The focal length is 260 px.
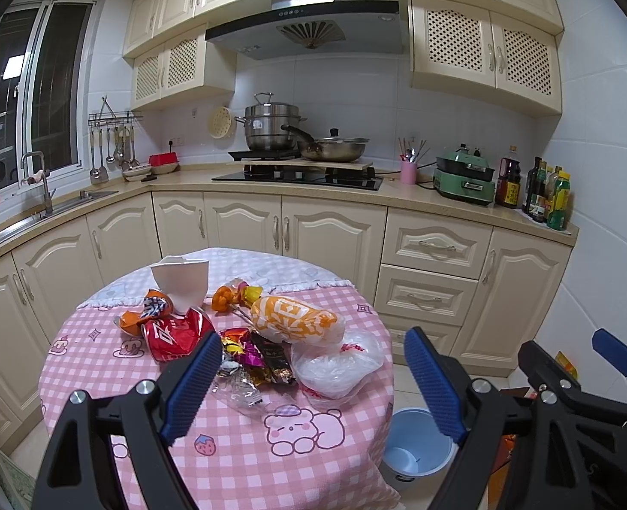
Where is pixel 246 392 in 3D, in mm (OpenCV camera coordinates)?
(-70, 143, 243)

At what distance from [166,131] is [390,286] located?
1.995 m

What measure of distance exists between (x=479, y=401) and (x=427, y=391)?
0.084 feet

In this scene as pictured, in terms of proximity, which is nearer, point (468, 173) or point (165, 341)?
point (165, 341)

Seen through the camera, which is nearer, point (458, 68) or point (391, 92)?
point (458, 68)

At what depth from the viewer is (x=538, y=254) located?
74.3cm

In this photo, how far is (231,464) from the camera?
0.180 metres

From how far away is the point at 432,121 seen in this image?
46.35 inches

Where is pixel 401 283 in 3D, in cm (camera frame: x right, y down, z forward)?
(34.5, 11.0, 99.0)

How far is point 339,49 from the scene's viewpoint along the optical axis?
1144mm

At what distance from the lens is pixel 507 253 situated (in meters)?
0.795

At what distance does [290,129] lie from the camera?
2.874ft

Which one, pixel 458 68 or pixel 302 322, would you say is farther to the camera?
pixel 458 68

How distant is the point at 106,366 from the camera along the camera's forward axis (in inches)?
10.19

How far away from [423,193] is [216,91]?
1.377 metres

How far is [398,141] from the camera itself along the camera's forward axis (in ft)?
4.197

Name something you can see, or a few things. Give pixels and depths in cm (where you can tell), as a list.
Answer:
- clear plastic bag (335,368)
- red snack bag (173,335): 30.2 cm
- white paper cup (179,280): 37.7 cm
- pink checked cloth (233,459): 18.5 cm
- orange-and-white bread bag (294,325): 27.2 cm
- sink (39,214)

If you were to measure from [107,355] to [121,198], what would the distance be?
3.625 ft
